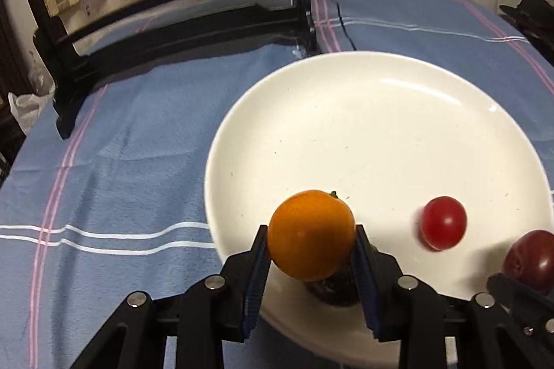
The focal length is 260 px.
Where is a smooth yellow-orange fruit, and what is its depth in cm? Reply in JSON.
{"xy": [310, 237], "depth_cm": 9.5}
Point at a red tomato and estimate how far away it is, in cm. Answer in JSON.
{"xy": [443, 217], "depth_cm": 13.6}
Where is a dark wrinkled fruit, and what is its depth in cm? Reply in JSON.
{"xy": [338, 289], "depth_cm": 11.8}
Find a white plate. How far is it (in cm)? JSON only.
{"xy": [393, 132], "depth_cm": 21.0}
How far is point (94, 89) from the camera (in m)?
0.278
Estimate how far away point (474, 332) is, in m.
0.054
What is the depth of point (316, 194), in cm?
10.7
